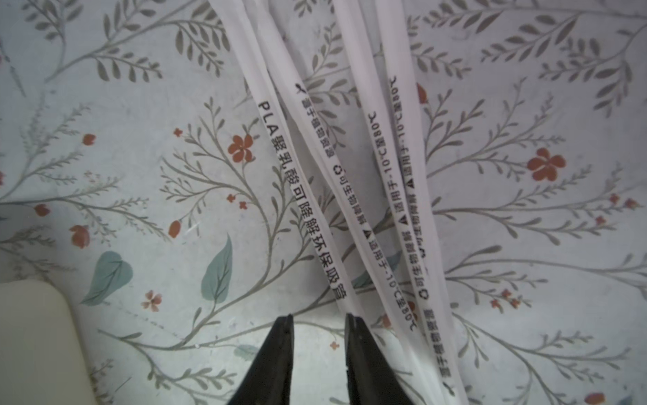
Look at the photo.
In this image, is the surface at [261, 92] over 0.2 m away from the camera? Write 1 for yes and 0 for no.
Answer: 0
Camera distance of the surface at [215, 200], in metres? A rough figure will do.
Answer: 0.11 m
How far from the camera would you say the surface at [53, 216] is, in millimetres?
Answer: 119 mm
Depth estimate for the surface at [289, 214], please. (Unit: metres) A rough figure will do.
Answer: 0.11 m
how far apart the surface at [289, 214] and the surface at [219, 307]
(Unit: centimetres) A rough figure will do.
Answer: 6 cm
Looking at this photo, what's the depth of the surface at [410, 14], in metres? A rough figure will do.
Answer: 0.10 m
